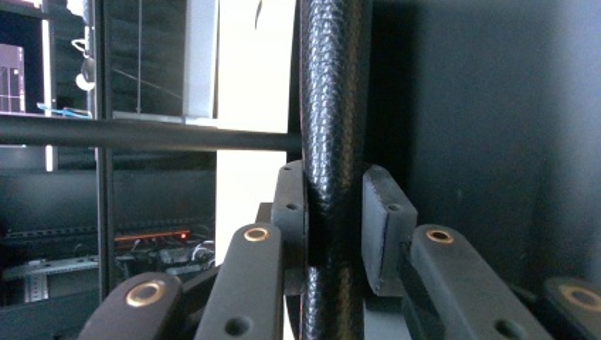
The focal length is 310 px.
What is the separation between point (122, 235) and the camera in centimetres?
153.5

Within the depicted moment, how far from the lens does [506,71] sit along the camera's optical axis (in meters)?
0.121

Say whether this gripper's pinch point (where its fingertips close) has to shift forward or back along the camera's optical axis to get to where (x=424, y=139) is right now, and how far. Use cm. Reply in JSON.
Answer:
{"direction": "forward", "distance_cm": 3.9}

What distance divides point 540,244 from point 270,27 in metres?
0.254

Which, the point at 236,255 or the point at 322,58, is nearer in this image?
the point at 236,255

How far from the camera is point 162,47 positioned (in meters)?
1.502

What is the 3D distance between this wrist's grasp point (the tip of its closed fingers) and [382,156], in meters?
0.072

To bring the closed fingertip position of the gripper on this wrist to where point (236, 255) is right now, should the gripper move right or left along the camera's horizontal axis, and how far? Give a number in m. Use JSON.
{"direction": "left", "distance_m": 0.023}

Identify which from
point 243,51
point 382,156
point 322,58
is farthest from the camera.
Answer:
point 243,51

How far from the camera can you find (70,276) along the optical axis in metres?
1.523

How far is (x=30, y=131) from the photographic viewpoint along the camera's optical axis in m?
0.119

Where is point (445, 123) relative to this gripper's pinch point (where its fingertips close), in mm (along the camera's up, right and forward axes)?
(29, 58, 30)

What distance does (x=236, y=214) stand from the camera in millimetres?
353

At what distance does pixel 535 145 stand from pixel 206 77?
156.0cm

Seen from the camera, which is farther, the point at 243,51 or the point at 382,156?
the point at 243,51

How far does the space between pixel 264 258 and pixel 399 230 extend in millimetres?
34

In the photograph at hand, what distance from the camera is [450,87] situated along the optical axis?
141 mm

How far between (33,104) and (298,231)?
72.20 inches

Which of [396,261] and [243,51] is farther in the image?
[243,51]

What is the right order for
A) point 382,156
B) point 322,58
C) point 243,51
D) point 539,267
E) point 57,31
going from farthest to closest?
point 57,31 → point 243,51 → point 382,156 → point 539,267 → point 322,58

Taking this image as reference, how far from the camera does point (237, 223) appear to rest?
13.73 inches

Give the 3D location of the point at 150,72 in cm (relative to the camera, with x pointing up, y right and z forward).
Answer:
(47.2, -72.6, 148.4)

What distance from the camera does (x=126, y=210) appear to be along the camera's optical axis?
1522mm

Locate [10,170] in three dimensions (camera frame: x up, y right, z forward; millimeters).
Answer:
(-2, -1292, 1360)

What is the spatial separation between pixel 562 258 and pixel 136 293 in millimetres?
133

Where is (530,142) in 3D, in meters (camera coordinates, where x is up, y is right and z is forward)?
(0.011, 0.087, 0.115)

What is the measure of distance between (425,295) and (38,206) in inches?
73.28
